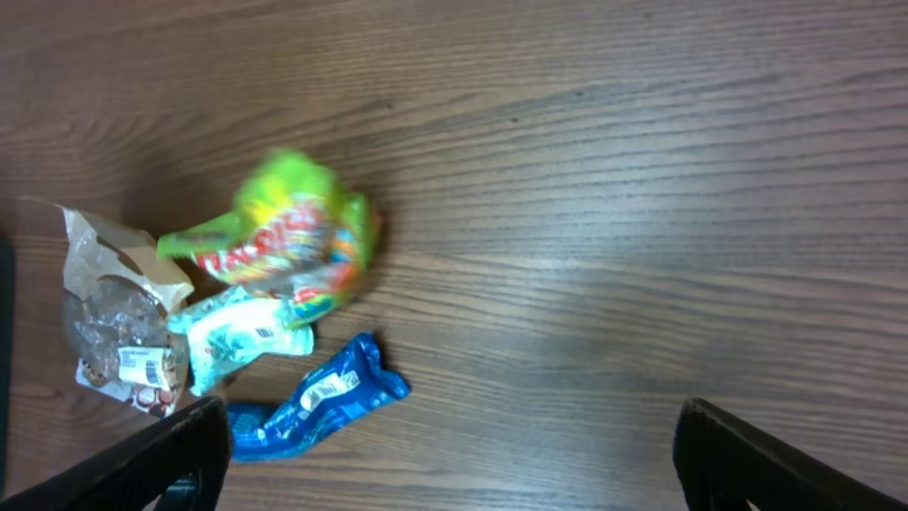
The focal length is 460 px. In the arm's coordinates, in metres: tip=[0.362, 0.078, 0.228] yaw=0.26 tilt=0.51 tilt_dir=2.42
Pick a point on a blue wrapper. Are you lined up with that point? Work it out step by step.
Blue wrapper: at (348, 388)
Where the gripper would land: (554, 300)
Gap right in the picture ≈ -0.146 m
Gap up in the picture ≈ -0.067 m
Picture right, in the arm's axes = (cos(yaw), sin(yaw)) = (cos(0.26), sin(0.26)) = (0.966, 0.257)
Picture up, in the arm's axes = (-sin(yaw), cos(yaw)) = (-0.257, 0.966)
Move = gap right × picture right + gap up × picture up = -0.146 × (0.966, 0.257) + (-0.067) × (-0.257, 0.966) = (-0.124, -0.102) m
Goal = tip + move = (0.362, 0.078) + (-0.124, -0.102) = (0.238, -0.024) m
Length of the move = √((-0.124)² + (-0.102)²) = 0.161 m
Lined up (within 0.02 m)? 0.161 ≥ 0.02, so no
